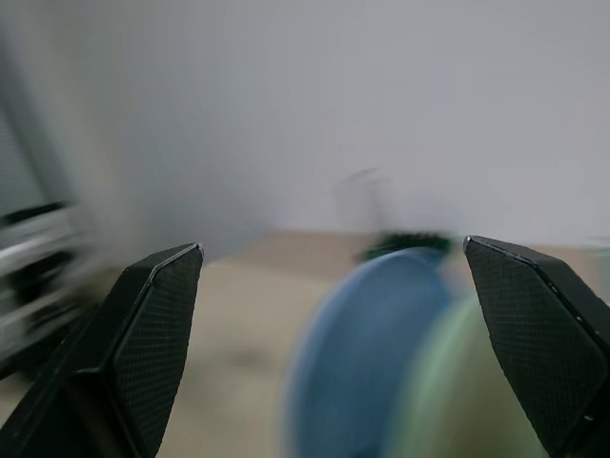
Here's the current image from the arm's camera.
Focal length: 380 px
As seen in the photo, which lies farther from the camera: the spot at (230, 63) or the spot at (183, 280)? the spot at (230, 63)
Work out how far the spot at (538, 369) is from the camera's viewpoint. approx. 2.8 inches
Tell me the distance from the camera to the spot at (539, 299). approx. 2.8 inches
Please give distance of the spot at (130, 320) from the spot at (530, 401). approx. 3.1 inches
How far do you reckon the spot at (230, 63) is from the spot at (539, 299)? approx. 35.8 inches
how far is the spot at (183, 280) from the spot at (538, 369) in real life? approx. 3.0 inches
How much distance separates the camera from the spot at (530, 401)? approx. 3.0 inches
